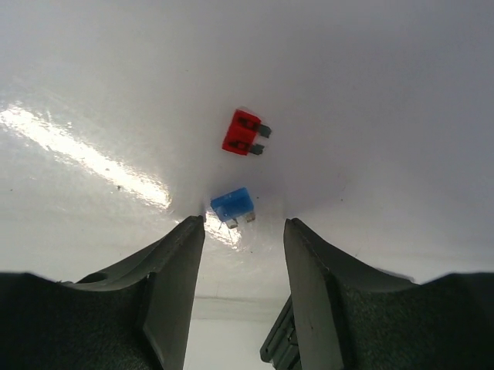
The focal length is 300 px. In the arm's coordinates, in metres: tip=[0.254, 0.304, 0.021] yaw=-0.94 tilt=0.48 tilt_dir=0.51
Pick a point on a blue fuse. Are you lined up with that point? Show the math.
Blue fuse: at (235, 204)
Spot straight below the gripper: (237, 217)
Offset right in the picture ≈ -0.001 m
Offset up in the picture ≈ 0.007 m
Picture right, in the arm's axes = (cos(yaw), sin(yaw)) = (cos(-0.94), sin(-0.94)) = (0.590, -0.808)
Picture up, in the arm's axes = (-sin(yaw), cos(yaw)) = (0.808, 0.590)
Move = offset right * picture right + offset up * picture up = -0.001 * (0.590, -0.808) + 0.007 * (0.808, 0.590) = (0.005, 0.005) m
Goal = tip + move = (0.254, 0.304) + (0.005, 0.005) = (0.259, 0.309) m
Length of the move = sqrt(0.005^2 + 0.005^2) = 0.007 m
Lined up (within 0.02 m)? 0.007 < 0.02, so yes
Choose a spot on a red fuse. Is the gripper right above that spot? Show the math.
Red fuse: at (245, 125)
Spot straight below the gripper: (237, 217)
Offset right in the picture ≈ 0.005 m
Offset up in the picture ≈ 0.047 m
Picture right, in the arm's axes = (cos(yaw), sin(yaw)) = (cos(-0.94), sin(-0.94)) = (0.590, -0.808)
Picture up, in the arm's axes = (-sin(yaw), cos(yaw)) = (0.808, 0.590)
Move = offset right * picture right + offset up * picture up = 0.005 * (0.590, -0.808) + 0.047 * (0.808, 0.590) = (0.041, 0.024) m
Goal = tip + move = (0.254, 0.304) + (0.041, 0.024) = (0.295, 0.328) m
Length of the move = sqrt(0.041^2 + 0.024^2) = 0.048 m
Lined up (within 0.02 m)? 0.048 >= 0.02, so no
